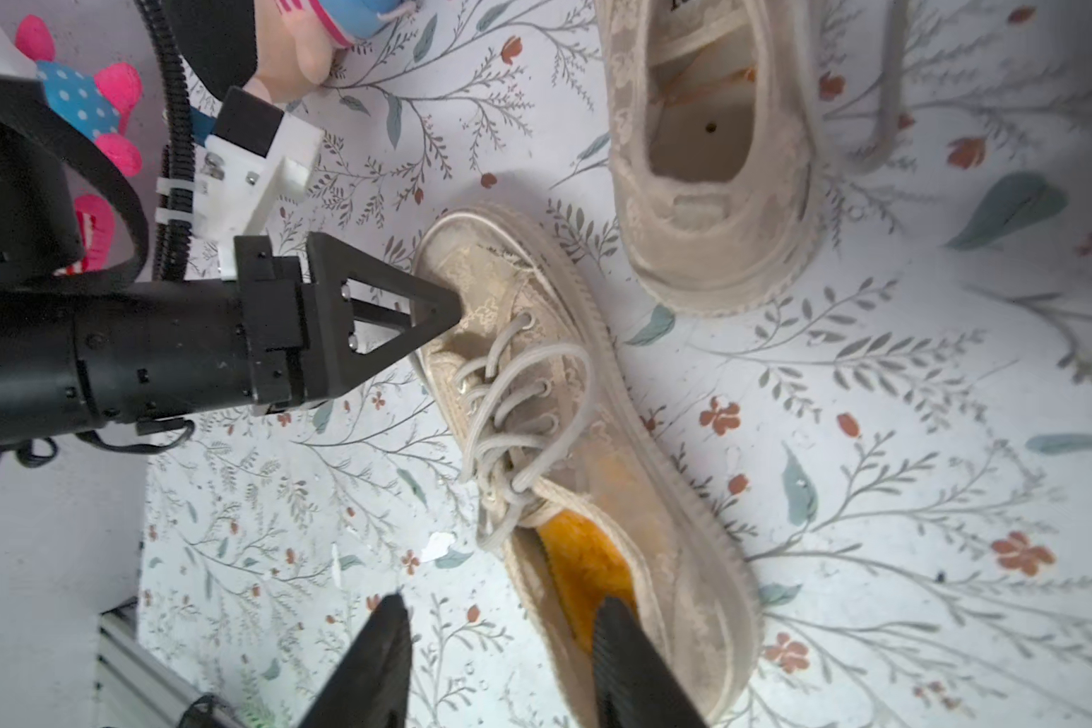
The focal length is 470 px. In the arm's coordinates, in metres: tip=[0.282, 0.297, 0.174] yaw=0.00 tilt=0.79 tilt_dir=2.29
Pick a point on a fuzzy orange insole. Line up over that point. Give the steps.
Fuzzy orange insole: at (588, 569)
Where the gripper would land: (663, 517)
Offset right in the picture ≈ -0.039 m
Offset up in the picture ≈ -0.030 m
Picture right, in the arm's axes = (cos(yaw), sin(yaw)) = (cos(0.00), sin(0.00)) = (1.000, 0.000)
Picture up, in the arm's axes = (-sin(yaw), cos(yaw)) = (0.000, 1.000)
Move = offset right × picture right + offset up × picture up = -0.039 × (1.000, 0.000) + (-0.030) × (0.000, 1.000) = (-0.039, -0.030) m
Target = tip + move = (0.282, 0.297) + (-0.039, -0.030) = (0.243, 0.267) m
Length of the move = √((-0.039)² + (-0.030)²) = 0.049 m
Lined up to begin with (within 0.02 m)? 0.049 ≥ 0.02, so no
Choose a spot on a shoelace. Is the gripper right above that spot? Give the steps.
Shoelace: at (489, 402)
Where the gripper would land: (663, 517)
Offset right in the picture ≈ -0.070 m
Offset up in the picture ≈ 0.043 m
Picture right, in the arm's axes = (cos(yaw), sin(yaw)) = (cos(0.00), sin(0.00)) = (1.000, 0.000)
Picture up, in the arm's axes = (-sin(yaw), cos(yaw)) = (0.000, 1.000)
Move = offset right × picture right + offset up × picture up = -0.070 × (1.000, 0.000) + 0.043 × (0.000, 1.000) = (-0.070, 0.043) m
Target = tip + move = (0.282, 0.297) + (-0.070, 0.043) = (0.212, 0.340) m
Length of the move = √((-0.070)² + 0.043²) = 0.082 m
Lined up (within 0.02 m)? 0.082 ≥ 0.02, so no
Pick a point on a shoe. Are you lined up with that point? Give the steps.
Shoe: at (593, 519)
Where the gripper would land: (663, 517)
Offset right in the picture ≈ -0.024 m
Offset up in the picture ≈ -0.001 m
Picture right, in the arm's axes = (cos(yaw), sin(yaw)) = (cos(0.00), sin(0.00)) = (1.000, 0.000)
Picture up, in the arm's axes = (-sin(yaw), cos(yaw)) = (0.000, 1.000)
Move = offset right × picture right + offset up × picture up = -0.024 × (1.000, 0.000) + (-0.001) × (0.000, 1.000) = (-0.024, -0.001) m
Target = tip + move = (0.282, 0.297) + (-0.024, -0.001) = (0.258, 0.296) m
Length of the move = √((-0.024)² + (-0.001)²) = 0.024 m
Lined up (within 0.02 m)? 0.024 ≥ 0.02, so no
